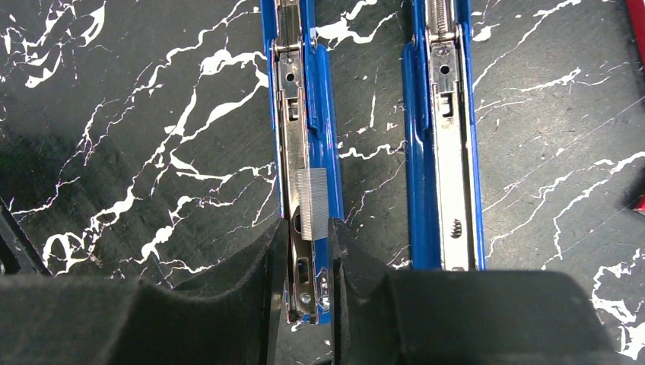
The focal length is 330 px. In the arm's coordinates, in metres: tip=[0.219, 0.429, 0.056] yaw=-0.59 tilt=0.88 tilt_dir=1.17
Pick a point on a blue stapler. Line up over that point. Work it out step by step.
Blue stapler: pixel (303, 123)
Spot straight below the gripper: (309, 222)
Offset right in the image ≈ -0.004 m
Offset up in the image ≈ 0.047 m
Image right, in the arm's axes = (cos(yaw), sin(yaw)) = (cos(-0.59), sin(-0.59)) = (0.831, -0.556)
Image up, in the arm's axes = (-sin(yaw), cos(yaw)) = (0.556, 0.831)
Move = offset right × image right + offset up × image up = -0.004 × (0.831, -0.556) + 0.047 × (0.556, 0.831) = (0.023, 0.041) m
Target = tip + move = (0.219, 0.429) + (0.023, 0.041) = (0.242, 0.470) m
Length of the move = √(0.023² + 0.041²) = 0.047 m
Already lined up (within 0.02 m)? 0.047 ≥ 0.02, so no
